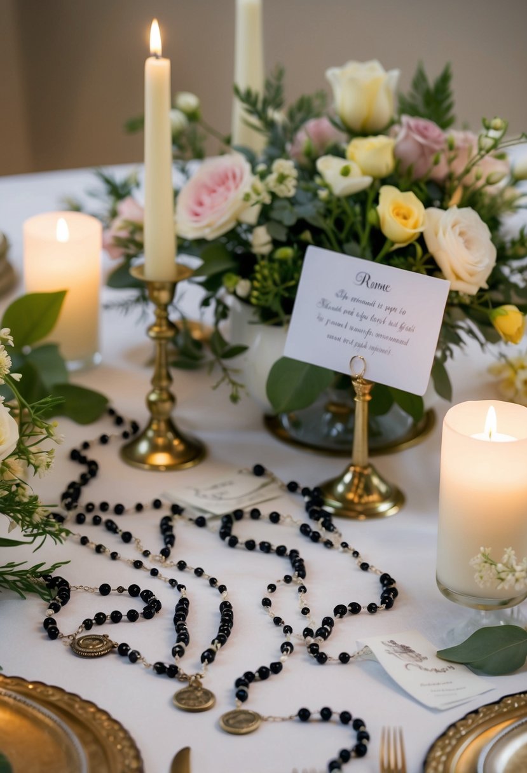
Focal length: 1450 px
Prompt: Checking: how far is the floral arrangement @ (348, 210) from my camera right now?
Response: 1.22 meters

Prompt: How far would I have to move to get from the floral arrangement @ (348, 210) to point (376, 445) in a straight line?
Response: 0.23 meters

Prompt: What's the camera depth reading for the white rose @ (461, 246)?
Response: 1.16 meters

Prompt: Range to point (468, 307)?
Response: 1.24 meters

Prompt: is the camera less than 0.8 meters away from the small printed card @ (367, 318)
Write 1 for yes and 0 for no.
Response: 0

Prompt: distance from camera to point (152, 494)?
Response: 1.25 meters

Prompt: Would you say point (222, 383) lies more than 2 meters from where the camera is? Write 1 for yes and 0 for no.
Response: 0

Prompt: What distance is point (376, 445) from the camera at?
Response: 1.32 meters

